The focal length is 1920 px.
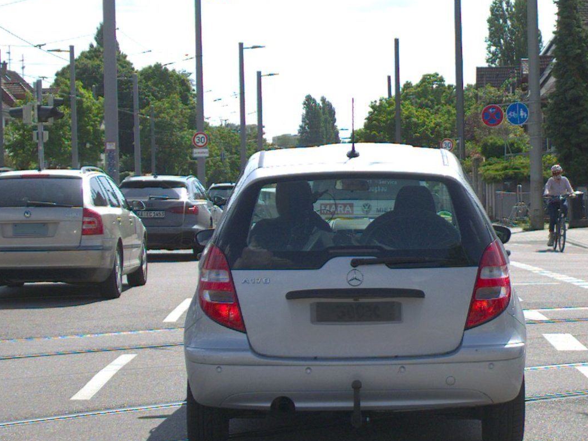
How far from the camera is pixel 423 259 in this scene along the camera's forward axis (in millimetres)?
9048

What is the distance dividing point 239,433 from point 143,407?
2.67m

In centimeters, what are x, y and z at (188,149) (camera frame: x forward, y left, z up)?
(7261, 397, 269)

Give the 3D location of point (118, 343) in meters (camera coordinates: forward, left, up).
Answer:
(16.46, 1.49, -1.05)

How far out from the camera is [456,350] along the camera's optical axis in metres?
9.09

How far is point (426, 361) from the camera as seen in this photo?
9053 millimetres

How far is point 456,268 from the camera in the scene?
910 centimetres

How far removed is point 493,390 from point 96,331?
357 inches

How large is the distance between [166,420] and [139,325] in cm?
689

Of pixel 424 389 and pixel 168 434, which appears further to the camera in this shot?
pixel 168 434

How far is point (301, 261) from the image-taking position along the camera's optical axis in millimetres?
10445

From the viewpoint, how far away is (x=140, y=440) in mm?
10436

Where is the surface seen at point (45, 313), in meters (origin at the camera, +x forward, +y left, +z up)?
(19.68, 2.54, -0.94)

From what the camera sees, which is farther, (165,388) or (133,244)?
(133,244)

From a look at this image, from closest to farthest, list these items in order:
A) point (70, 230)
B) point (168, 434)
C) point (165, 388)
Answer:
1. point (168, 434)
2. point (165, 388)
3. point (70, 230)

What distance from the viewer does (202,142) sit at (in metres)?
72.6

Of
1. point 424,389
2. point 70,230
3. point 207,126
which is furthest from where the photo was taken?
point 207,126

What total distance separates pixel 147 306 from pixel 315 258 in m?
11.5

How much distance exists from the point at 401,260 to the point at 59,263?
1108 centimetres

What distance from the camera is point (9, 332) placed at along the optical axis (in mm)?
17750

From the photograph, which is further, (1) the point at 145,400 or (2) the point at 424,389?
(1) the point at 145,400

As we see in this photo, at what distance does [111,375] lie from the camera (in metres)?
13.6

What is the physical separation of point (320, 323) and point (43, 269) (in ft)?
37.8
